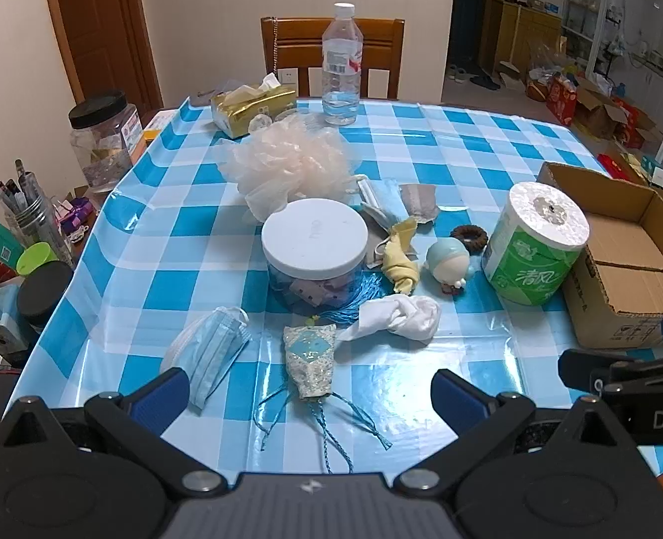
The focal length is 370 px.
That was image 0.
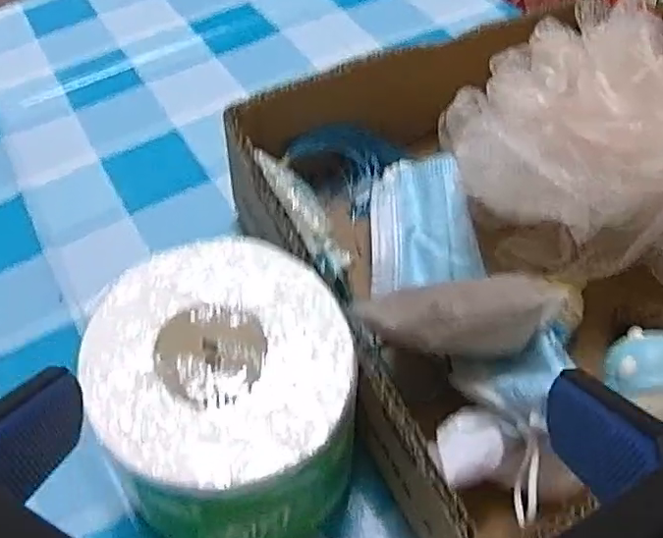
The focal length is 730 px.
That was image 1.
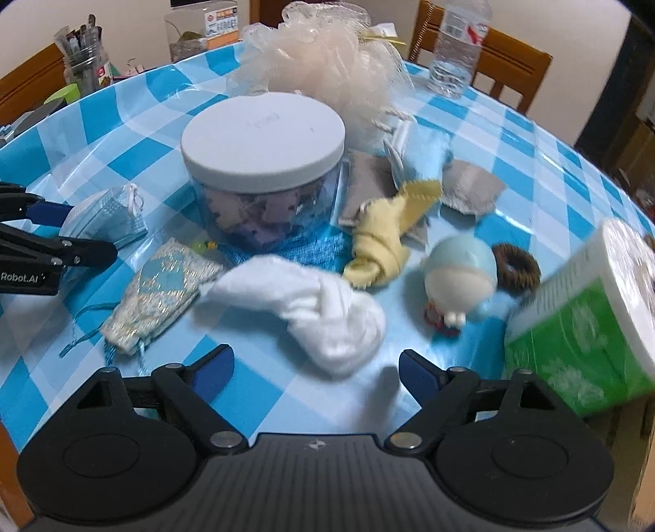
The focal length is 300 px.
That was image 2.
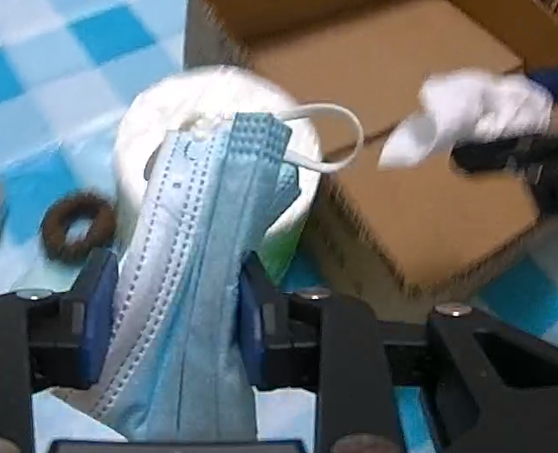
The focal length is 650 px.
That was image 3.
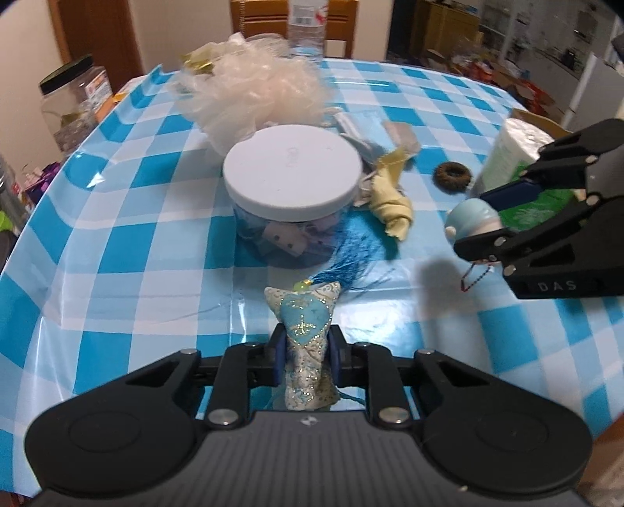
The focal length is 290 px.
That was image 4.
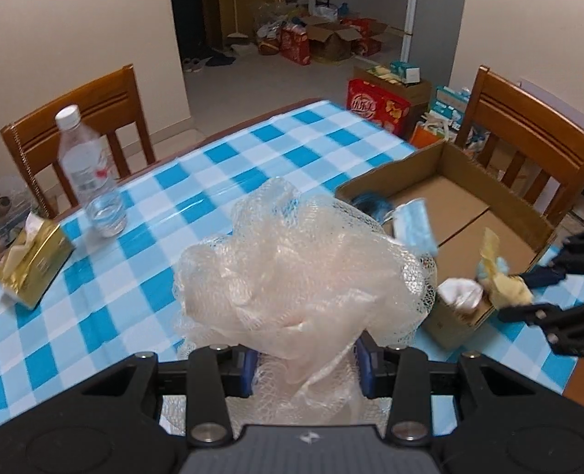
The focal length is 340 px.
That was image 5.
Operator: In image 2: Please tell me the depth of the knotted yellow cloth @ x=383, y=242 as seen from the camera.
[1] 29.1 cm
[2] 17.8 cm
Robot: 2
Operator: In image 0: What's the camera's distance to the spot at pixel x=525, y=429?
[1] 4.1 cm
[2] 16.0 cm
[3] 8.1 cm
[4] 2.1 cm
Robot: 3
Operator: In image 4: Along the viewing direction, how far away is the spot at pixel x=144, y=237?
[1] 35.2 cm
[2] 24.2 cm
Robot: 2
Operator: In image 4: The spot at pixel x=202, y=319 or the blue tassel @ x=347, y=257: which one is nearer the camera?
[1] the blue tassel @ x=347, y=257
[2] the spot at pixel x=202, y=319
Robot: 2
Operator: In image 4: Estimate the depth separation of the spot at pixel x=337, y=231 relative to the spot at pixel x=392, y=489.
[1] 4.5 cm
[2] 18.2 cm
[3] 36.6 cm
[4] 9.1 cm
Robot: 2
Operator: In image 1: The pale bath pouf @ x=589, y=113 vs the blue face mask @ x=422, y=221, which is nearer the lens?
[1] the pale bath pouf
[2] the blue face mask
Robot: 1
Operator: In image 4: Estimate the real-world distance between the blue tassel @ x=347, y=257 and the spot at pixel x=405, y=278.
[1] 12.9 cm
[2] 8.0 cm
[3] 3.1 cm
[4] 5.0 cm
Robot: 4
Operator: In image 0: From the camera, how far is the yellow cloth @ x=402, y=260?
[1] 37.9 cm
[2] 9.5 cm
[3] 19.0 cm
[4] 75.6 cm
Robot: 1
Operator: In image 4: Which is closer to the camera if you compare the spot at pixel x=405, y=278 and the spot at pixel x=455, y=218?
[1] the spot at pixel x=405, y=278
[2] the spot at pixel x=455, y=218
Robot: 2
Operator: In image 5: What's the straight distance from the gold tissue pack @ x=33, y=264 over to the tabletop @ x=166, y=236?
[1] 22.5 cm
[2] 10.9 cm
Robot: 1
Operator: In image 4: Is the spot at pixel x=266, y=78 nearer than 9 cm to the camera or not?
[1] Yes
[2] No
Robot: 2
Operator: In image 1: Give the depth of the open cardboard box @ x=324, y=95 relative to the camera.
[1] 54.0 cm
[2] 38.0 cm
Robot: 2
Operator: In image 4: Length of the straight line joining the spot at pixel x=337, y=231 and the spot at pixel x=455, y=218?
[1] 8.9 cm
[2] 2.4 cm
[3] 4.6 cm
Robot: 1
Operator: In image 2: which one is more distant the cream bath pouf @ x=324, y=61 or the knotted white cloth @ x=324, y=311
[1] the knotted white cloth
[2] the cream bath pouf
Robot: 2
